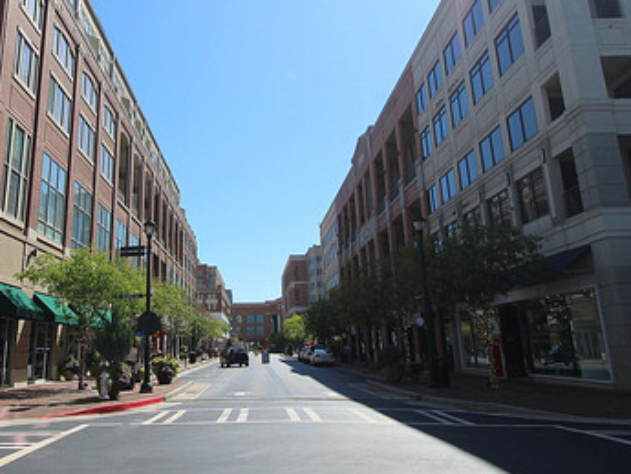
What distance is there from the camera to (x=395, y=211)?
151 feet

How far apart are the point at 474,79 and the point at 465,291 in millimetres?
14141

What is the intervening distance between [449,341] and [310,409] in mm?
21710

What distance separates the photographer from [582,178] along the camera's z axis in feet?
71.5

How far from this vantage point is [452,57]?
1349 inches

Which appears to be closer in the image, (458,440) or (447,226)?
(458,440)

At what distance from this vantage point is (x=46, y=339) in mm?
25472

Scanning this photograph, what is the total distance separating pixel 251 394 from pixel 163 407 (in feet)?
17.8

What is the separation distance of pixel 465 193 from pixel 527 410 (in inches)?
699

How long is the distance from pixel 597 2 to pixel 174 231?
5201 centimetres

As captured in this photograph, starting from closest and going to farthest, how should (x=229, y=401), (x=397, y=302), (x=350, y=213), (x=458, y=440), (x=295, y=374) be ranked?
(x=458, y=440) → (x=229, y=401) → (x=397, y=302) → (x=295, y=374) → (x=350, y=213)

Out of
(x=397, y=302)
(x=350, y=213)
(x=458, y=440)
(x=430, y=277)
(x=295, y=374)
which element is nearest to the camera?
(x=458, y=440)

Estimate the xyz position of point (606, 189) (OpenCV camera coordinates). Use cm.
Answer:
(997, -176, 2090)

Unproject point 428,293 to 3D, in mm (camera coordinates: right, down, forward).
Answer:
(4741, 2438, 24976)

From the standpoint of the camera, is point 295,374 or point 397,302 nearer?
point 397,302

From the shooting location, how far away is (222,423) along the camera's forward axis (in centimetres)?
1336

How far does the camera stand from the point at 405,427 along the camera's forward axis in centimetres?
1308

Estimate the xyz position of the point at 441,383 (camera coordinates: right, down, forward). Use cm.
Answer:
(476, 577, 2286)

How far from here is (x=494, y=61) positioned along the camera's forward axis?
92.7 ft

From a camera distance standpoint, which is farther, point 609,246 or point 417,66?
point 417,66

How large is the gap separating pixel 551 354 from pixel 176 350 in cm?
4259

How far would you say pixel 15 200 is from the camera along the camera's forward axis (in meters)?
21.6

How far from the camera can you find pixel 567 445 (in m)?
11.0
